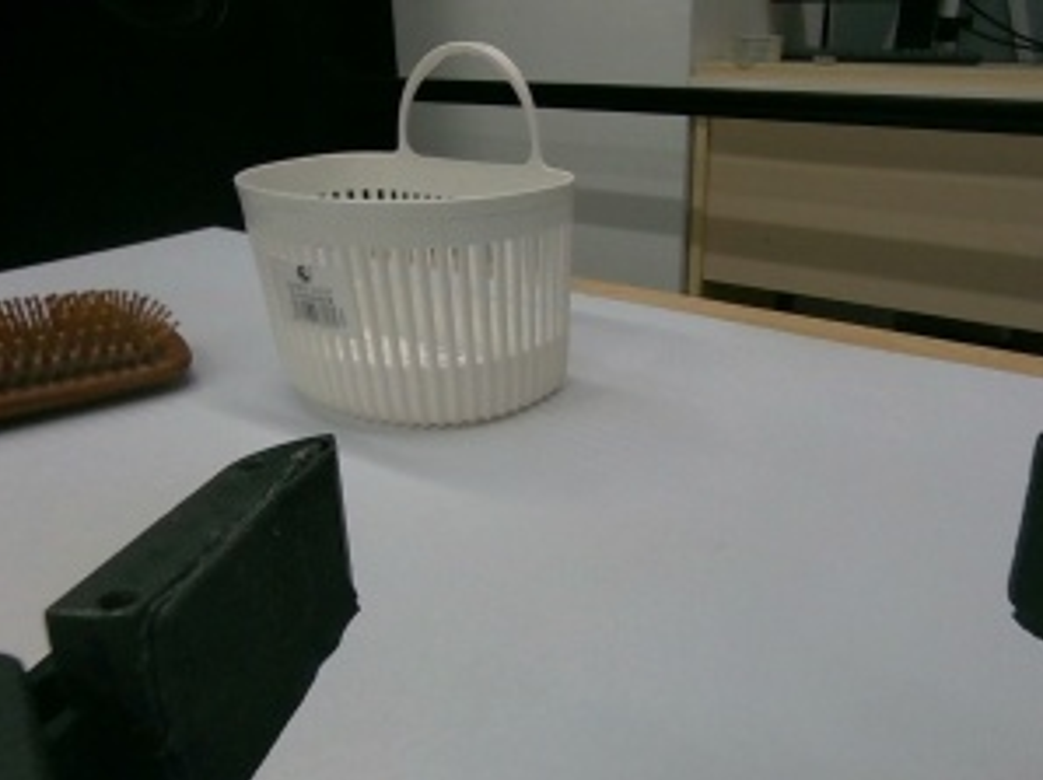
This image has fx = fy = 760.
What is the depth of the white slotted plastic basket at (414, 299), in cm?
34.0
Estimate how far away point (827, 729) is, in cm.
19.3
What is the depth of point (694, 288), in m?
1.604
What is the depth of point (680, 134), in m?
1.481
